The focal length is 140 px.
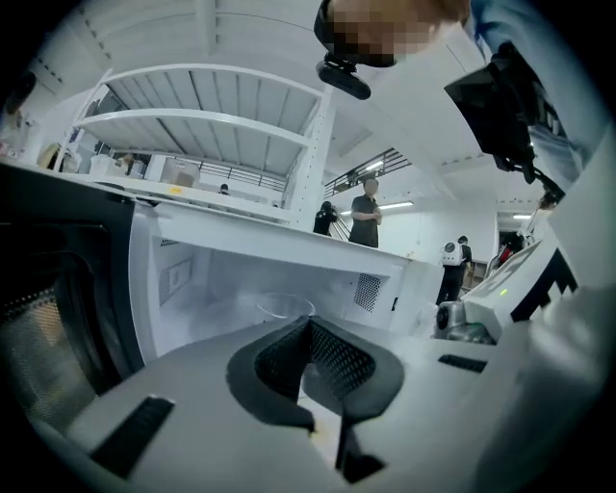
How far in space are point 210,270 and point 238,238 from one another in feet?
0.93

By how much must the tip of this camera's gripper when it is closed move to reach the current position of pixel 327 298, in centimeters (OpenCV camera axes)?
(3.7, 6.6, 21.2)

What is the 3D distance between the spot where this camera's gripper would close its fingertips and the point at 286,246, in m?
0.06

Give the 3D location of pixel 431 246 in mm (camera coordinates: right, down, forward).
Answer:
(3138, 20, 3047)

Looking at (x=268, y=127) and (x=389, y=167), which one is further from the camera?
(x=389, y=167)

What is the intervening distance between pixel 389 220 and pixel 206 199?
4835 millimetres

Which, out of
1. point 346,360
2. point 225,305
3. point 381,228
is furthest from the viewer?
point 381,228

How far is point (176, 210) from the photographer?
0.308ft

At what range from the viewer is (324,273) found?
13.89 inches

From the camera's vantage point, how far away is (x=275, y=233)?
0.12 m

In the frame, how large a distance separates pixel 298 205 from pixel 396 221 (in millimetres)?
4387

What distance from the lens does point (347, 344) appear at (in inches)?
2.73

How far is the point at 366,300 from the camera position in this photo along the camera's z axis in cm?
21.9

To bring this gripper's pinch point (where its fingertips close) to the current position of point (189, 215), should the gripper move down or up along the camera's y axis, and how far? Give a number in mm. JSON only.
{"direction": "up", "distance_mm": 79}

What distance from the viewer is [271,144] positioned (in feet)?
2.49

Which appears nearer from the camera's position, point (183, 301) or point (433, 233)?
point (183, 301)

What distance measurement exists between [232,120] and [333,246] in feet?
2.72

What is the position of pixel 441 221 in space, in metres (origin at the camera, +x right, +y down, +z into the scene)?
(3.358, -0.613, 2.888)

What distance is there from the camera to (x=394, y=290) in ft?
0.63

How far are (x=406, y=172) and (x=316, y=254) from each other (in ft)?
12.41

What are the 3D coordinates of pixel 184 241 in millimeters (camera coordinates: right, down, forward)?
(-103, -4, 100)

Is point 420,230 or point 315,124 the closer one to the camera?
point 315,124

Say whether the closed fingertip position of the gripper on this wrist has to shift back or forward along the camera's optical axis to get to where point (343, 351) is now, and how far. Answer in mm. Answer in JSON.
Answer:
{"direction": "back", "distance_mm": 39}

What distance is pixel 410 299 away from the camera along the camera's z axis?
18.9cm

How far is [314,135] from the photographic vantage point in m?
0.68

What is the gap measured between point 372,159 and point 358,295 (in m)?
5.03

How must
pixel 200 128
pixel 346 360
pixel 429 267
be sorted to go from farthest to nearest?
pixel 200 128
pixel 429 267
pixel 346 360
